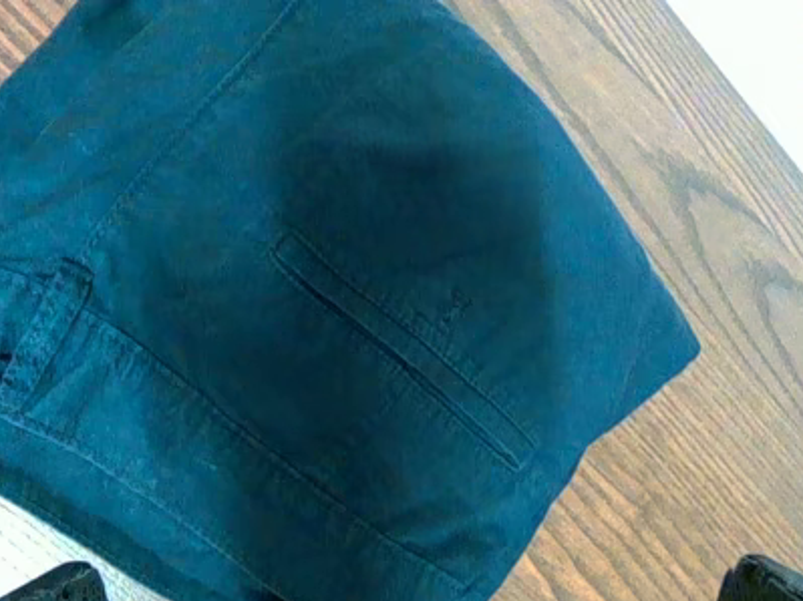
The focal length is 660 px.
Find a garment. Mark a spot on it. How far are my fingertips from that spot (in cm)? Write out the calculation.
Where the fingertips would meet: pixel (408, 594), depth: about 9.5 cm
Garment: pixel (260, 282), depth: about 23.1 cm
Forward = object depth - fingertip depth = 23.1 - 9.5 = 13.6 cm
Right of the fingertips: about -5.4 cm
Down from the fingertips: about -6.2 cm
Distance = sqrt(forward^2 + right^2 + down^2) = sqrt(13.6^2 + (-5.4)^2 + (-6.2)^2) = 15.9 cm
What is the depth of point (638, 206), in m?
0.382
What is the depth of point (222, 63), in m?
0.232
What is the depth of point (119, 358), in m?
0.216
